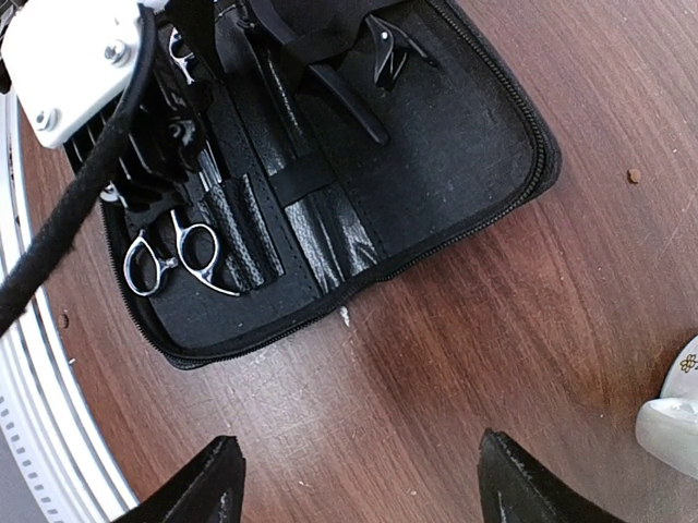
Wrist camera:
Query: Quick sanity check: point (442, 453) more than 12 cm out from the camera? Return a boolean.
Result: True
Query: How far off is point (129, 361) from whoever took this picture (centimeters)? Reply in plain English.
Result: Point (129, 361) lies at roughly 18.2 cm from the camera.
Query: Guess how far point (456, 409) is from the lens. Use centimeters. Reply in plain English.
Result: The distance between the lens and point (456, 409) is 16.6 cm.
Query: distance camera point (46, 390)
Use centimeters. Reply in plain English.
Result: The distance from the camera to point (46, 390) is 18.7 cm.
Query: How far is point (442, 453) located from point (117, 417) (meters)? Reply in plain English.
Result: The actual distance between point (442, 453) and point (117, 417) is close to 0.191 m.
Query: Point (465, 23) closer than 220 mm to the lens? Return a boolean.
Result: True
